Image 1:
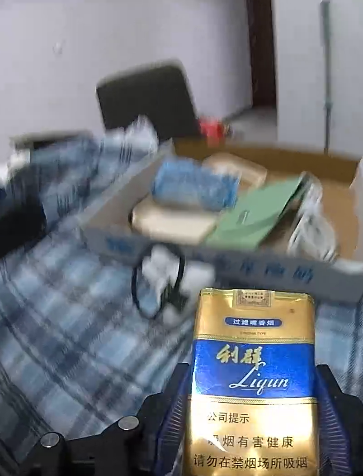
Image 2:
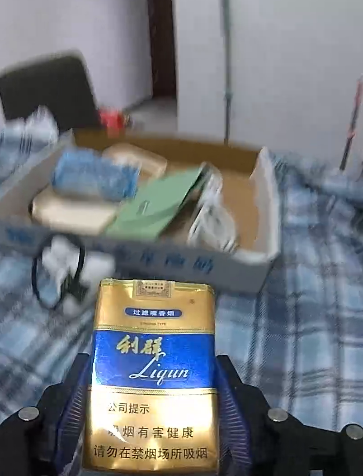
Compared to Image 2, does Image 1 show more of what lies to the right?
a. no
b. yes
a
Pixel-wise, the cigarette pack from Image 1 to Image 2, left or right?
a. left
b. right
a
